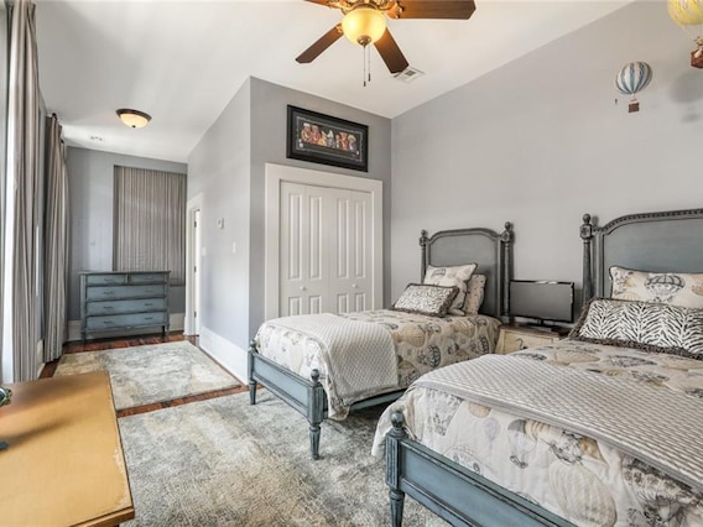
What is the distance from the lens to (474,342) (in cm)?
299

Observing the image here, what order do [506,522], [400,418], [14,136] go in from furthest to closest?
[14,136], [400,418], [506,522]

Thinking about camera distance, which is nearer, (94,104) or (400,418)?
(400,418)

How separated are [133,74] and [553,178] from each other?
395cm

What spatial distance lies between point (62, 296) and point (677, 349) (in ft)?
19.4

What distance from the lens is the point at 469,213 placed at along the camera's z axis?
12.5 ft

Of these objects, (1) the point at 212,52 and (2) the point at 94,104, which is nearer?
(1) the point at 212,52

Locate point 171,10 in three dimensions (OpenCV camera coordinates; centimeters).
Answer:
(-128, -180, 261)

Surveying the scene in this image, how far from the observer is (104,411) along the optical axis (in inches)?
50.6

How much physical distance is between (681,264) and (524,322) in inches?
47.0

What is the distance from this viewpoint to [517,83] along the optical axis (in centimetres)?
342

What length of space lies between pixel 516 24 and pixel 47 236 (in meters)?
5.13

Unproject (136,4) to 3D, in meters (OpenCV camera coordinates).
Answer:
(-1.50, -1.81, 2.55)

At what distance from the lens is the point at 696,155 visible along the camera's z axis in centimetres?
245

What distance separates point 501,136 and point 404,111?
1.44 meters

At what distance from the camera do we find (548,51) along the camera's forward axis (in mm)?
3193

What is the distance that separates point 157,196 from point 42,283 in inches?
94.6

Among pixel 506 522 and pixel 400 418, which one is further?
pixel 400 418

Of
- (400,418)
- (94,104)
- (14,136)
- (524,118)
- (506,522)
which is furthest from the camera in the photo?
(94,104)

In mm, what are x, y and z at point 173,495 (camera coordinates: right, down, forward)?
(-901, 1176, 1859)

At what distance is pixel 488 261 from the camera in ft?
11.8

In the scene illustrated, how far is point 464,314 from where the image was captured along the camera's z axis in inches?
131

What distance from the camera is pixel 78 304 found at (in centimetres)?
551
